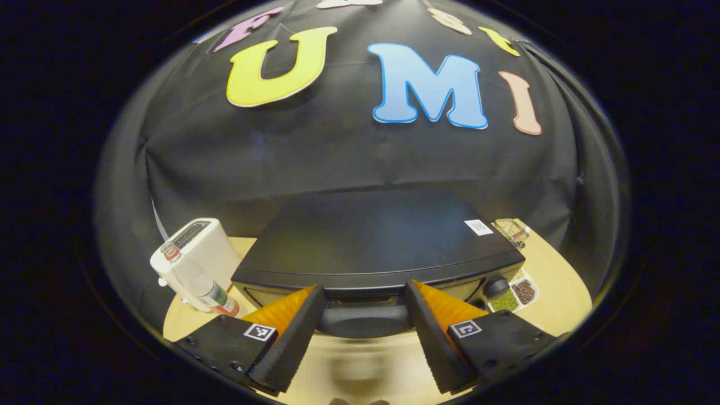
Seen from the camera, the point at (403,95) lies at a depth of 37 cm.
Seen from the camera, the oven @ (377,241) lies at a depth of 20 cm.
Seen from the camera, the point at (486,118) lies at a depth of 39 cm.
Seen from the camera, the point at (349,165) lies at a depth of 46 cm.
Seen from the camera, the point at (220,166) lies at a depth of 42 cm.
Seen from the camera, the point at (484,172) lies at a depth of 47 cm.
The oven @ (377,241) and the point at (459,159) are 42 cm apart.
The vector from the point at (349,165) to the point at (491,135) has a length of 47 cm.
